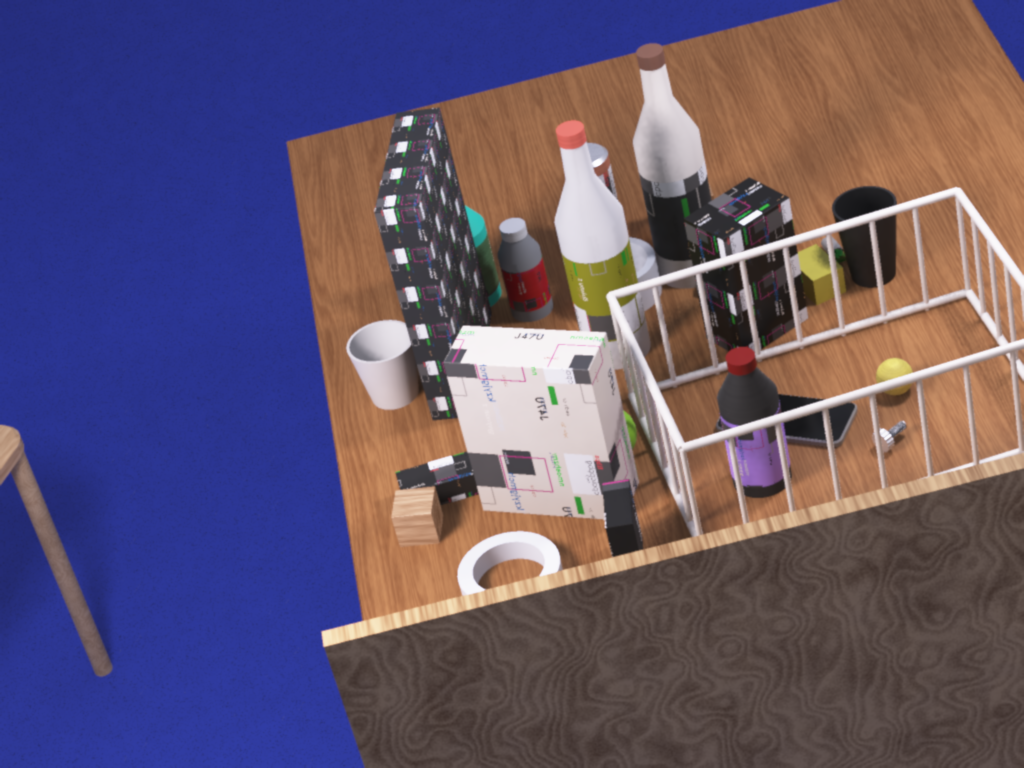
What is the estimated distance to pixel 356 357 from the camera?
2.89 meters

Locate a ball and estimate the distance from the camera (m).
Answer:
[893, 371], 2.712 m

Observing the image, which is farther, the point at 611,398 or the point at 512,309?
the point at 512,309

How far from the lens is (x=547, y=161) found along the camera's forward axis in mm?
3230

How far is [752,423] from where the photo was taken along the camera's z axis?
2515 millimetres

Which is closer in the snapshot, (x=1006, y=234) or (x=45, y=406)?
(x=1006, y=234)

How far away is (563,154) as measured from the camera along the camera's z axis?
8.943ft

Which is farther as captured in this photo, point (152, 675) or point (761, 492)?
point (152, 675)

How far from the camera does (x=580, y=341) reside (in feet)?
8.47

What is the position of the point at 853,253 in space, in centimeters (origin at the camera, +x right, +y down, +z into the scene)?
(38.4, -14.7, 286.5)

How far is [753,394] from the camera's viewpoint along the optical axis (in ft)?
8.46

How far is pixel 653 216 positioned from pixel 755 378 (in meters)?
0.39

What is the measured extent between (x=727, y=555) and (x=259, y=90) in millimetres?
3000

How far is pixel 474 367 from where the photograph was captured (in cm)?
259.0

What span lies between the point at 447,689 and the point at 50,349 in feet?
7.75

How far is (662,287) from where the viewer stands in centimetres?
297.2

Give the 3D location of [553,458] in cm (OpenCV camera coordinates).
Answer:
(4.3, 7.7, 263.8)

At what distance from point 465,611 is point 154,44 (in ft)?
10.75
